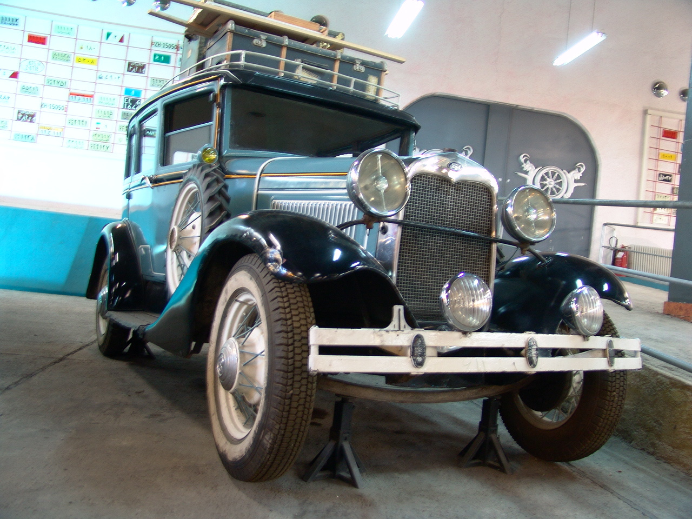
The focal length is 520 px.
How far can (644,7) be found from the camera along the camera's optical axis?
29.8ft

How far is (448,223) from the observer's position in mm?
2076

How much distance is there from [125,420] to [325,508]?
3.59 feet

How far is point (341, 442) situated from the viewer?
6.00ft

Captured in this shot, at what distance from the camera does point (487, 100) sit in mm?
8602

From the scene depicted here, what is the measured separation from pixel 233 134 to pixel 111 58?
4.90 meters

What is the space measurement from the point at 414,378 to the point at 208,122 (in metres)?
1.85

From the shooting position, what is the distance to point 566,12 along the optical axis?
8734mm

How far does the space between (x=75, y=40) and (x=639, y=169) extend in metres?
9.16

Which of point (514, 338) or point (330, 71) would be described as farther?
point (330, 71)

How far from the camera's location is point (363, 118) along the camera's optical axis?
297 centimetres

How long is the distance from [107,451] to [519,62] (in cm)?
875

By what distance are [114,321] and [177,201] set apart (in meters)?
0.81

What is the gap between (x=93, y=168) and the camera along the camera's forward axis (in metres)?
6.57

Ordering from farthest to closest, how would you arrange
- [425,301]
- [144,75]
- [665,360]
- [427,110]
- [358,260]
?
1. [427,110]
2. [144,75]
3. [665,360]
4. [425,301]
5. [358,260]

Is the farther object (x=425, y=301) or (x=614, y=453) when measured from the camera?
(x=614, y=453)

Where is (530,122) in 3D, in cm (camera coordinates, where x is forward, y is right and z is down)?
(889, 319, -236)

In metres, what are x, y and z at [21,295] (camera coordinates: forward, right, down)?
(5.23, -3.29, 0.37)

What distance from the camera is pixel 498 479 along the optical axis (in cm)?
202

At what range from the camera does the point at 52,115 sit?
644 cm

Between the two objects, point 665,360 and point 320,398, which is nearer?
point 665,360

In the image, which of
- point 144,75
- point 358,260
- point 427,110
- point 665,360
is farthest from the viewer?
point 427,110

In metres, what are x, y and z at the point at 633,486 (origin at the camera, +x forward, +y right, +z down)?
(2.09, 1.17, 0.92)
